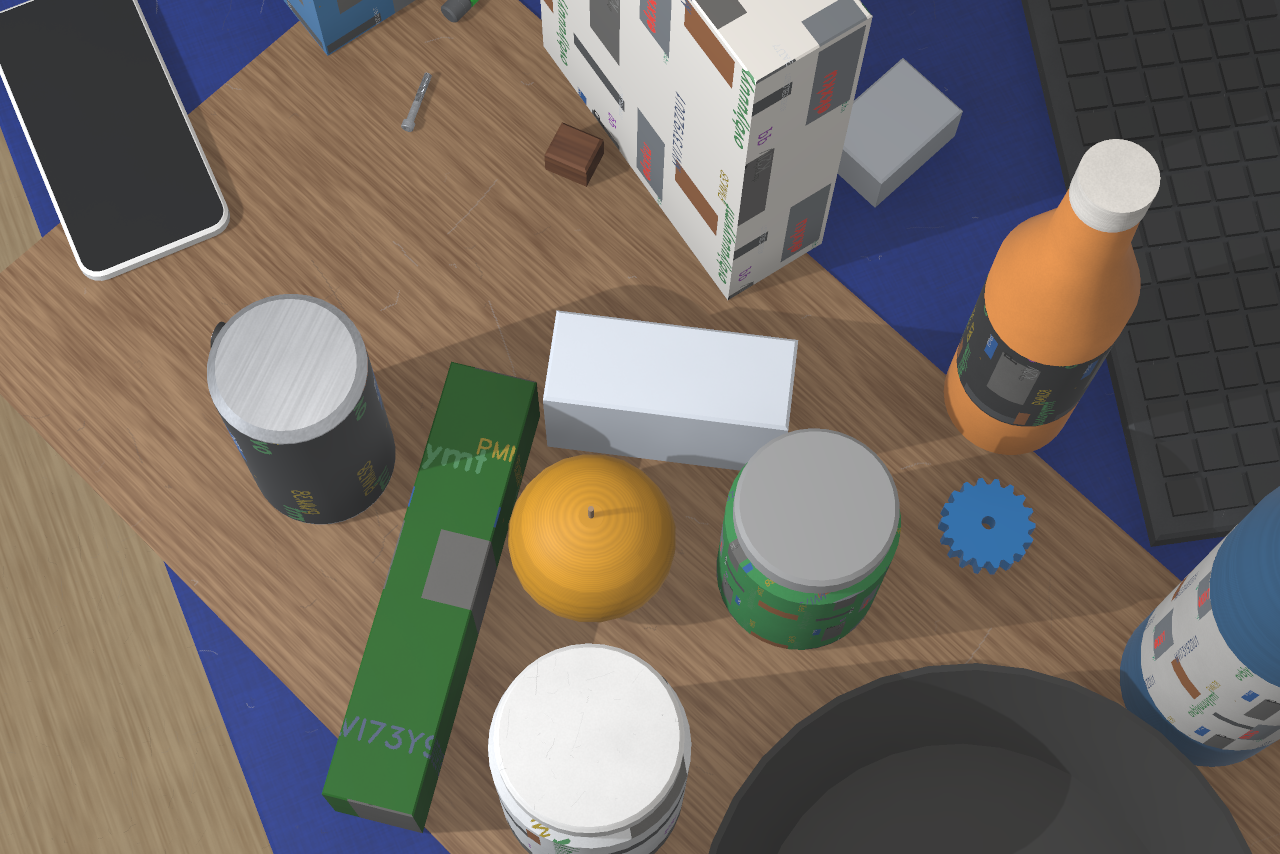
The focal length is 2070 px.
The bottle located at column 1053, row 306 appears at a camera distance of 32 inches.
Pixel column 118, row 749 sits 69 inches from the camera.
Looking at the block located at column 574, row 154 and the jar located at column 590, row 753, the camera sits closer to the jar.
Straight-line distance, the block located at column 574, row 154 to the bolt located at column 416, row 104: 3 inches.
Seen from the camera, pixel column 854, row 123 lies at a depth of 39 inches.
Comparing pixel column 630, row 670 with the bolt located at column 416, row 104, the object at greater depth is the bolt located at column 416, row 104.
